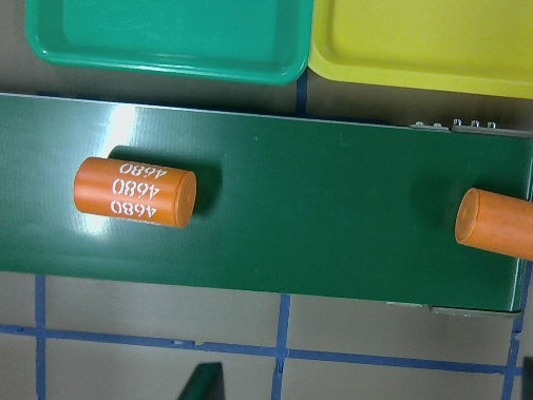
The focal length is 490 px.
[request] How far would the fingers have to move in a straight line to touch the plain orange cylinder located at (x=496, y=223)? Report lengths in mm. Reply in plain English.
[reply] The fingertips are 255mm from the plain orange cylinder located at (x=496, y=223).
